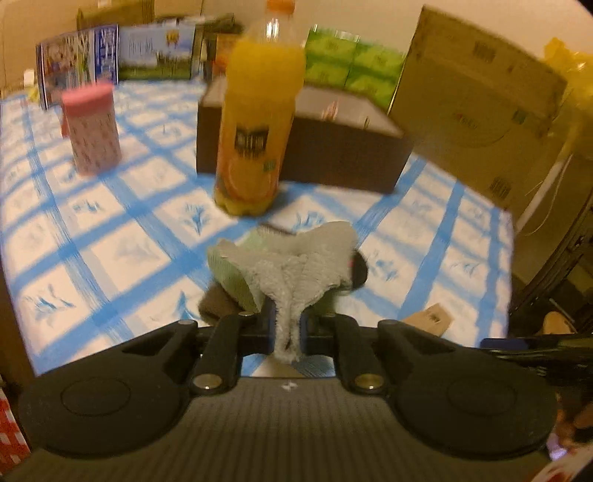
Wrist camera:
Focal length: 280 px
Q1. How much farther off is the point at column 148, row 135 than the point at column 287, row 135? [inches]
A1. About 6.4 inches

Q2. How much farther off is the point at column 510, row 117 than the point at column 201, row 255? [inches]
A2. About 5.5 inches

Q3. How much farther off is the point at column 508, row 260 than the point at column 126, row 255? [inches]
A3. About 5.5 inches

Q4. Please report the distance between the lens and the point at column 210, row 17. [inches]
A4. About 48.2 inches

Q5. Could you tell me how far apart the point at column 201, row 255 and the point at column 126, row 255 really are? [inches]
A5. About 3.5 inches

